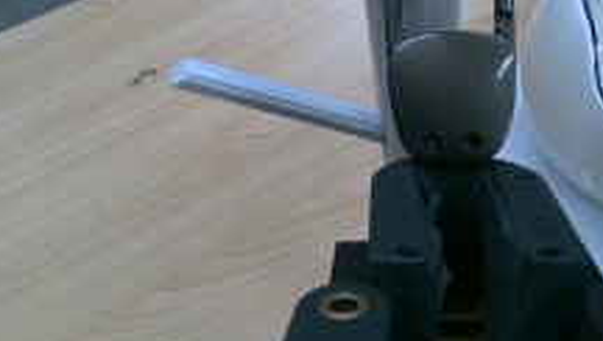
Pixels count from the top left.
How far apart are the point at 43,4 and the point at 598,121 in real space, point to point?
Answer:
147.7 centimeters
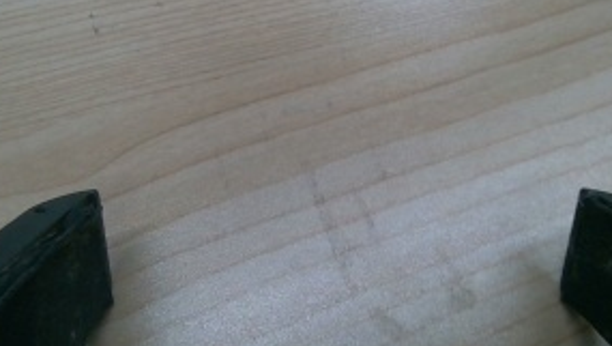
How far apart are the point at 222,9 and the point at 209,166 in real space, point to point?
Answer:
5.0 centimeters
